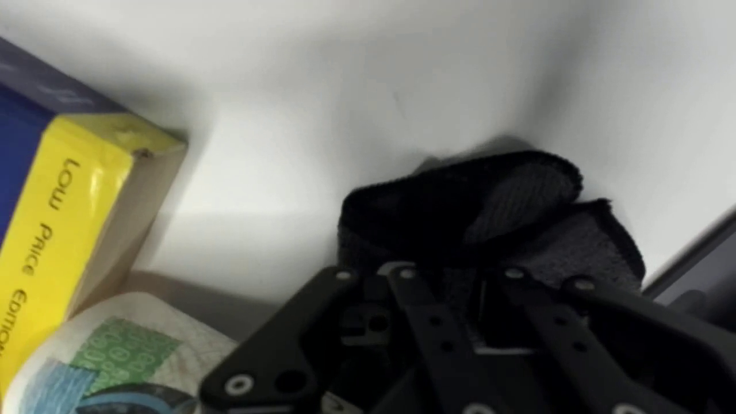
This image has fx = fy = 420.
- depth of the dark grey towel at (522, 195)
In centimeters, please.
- 15.7 centimeters
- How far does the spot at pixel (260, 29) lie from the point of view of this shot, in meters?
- 0.152 meters
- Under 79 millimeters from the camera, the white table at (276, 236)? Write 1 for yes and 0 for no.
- 0
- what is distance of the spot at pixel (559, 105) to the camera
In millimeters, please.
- 161 millimeters
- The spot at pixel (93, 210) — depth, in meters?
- 0.124 meters
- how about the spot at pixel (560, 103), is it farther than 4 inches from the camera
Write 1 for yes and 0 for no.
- 1
